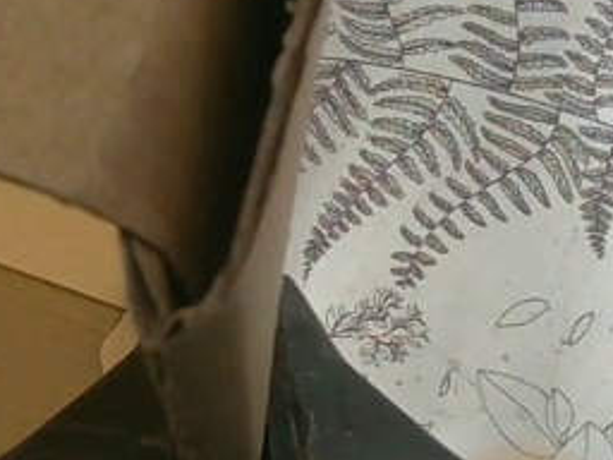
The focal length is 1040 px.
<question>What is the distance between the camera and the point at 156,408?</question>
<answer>0.092 m</answer>
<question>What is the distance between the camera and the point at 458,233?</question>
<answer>0.243 m</answer>
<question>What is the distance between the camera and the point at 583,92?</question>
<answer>0.237 m</answer>
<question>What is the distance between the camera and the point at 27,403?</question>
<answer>0.224 m</answer>
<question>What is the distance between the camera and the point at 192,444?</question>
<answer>0.083 m</answer>
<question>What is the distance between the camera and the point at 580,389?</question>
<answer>0.245 m</answer>
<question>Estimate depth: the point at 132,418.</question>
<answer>0.091 m</answer>
